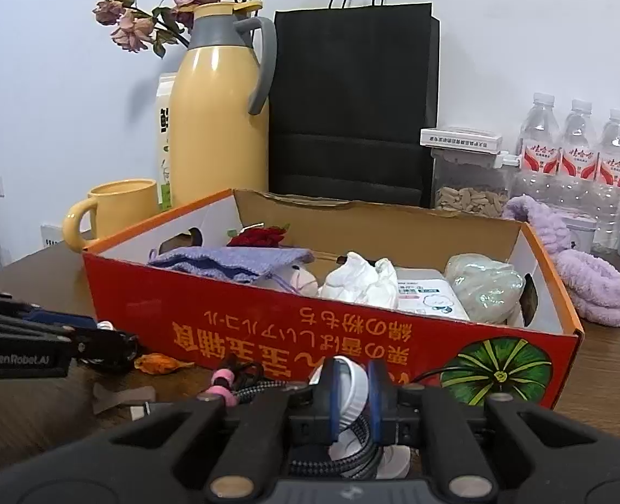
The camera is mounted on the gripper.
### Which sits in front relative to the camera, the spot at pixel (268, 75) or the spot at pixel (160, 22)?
The spot at pixel (268, 75)

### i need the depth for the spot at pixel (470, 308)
Approximately 0.284 m

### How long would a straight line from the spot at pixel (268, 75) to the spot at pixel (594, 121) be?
Approximately 0.493 m

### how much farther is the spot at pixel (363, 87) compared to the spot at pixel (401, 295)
Approximately 0.274 m

